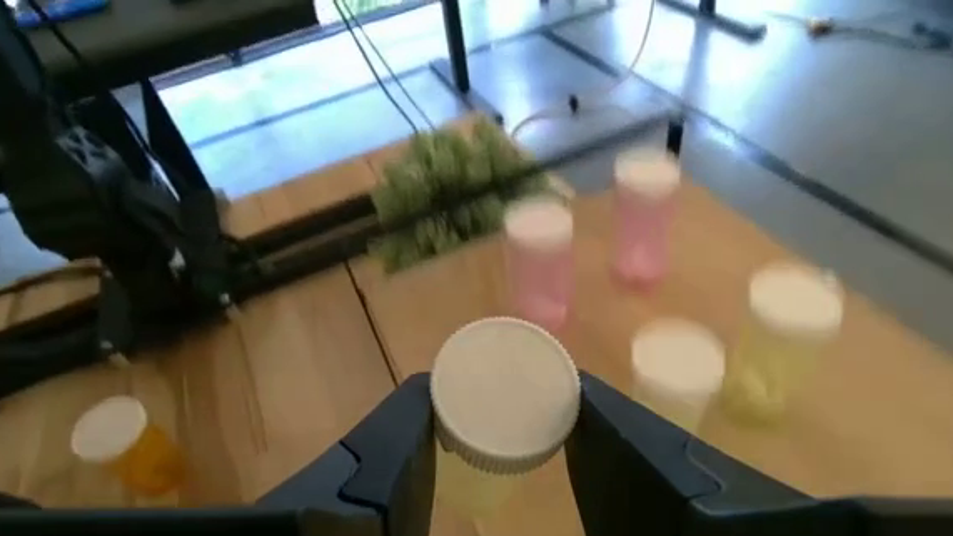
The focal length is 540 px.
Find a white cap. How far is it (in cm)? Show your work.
Location: (503, 373)
Endpoints: (505, 318), (505, 473)
Size in the image = 473 - 318 = 155 px
Physical size ≈ 2.7 cm
Distance = focal length × physical size / size in the image = 540 × 2.7 / 155 = 9.4 cm
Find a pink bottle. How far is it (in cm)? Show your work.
Location: (536, 216)
Endpoints: (508, 263), (571, 263)
Size in the image = 571 - 508 = 63 px
Physical size ≈ 2.6 cm
Distance = focal length × physical size / size in the image = 540 × 2.6 / 63 = 22.3 cm
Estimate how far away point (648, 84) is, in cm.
234.9
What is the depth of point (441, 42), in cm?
295.3
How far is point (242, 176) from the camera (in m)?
2.337
